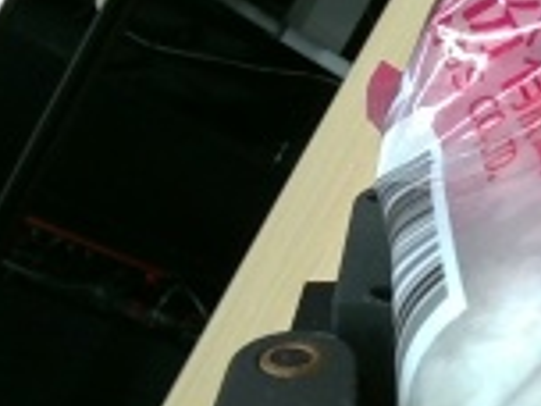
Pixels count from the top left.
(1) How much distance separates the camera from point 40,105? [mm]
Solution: It's 1853 mm away.
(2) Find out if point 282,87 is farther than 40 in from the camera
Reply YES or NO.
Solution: YES.
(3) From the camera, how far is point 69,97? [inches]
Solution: I'd estimate 47.3 in.
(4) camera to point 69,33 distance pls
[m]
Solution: Around 1.768 m.
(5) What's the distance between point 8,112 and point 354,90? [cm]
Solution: I get 148.6 cm.
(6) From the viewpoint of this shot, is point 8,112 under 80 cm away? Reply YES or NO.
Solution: NO.
